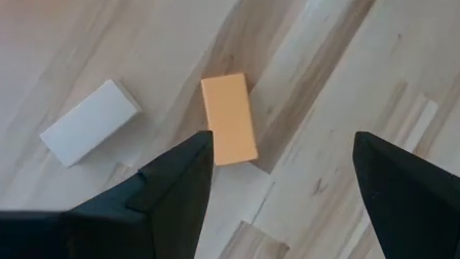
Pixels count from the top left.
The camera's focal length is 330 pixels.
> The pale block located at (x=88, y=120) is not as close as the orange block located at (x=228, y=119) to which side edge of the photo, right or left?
Right.
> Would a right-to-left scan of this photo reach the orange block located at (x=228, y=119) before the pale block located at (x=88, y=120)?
Yes.
